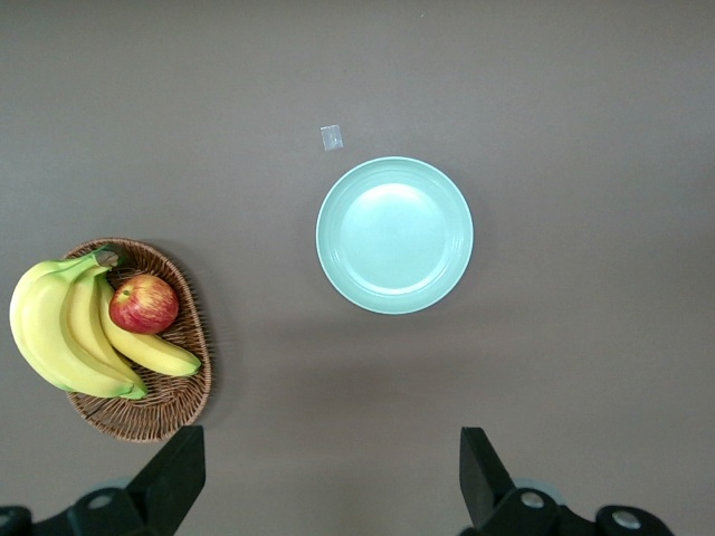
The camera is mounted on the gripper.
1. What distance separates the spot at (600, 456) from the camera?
59.4 cm
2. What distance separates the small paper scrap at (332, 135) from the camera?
55.5 cm
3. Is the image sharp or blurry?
Mostly sharp
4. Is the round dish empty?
Yes, it's empty
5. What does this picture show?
A wicker basket of fruit and a round light teal dish sit on a plain grey surface, with two black gripper fingers at the bottom edge.
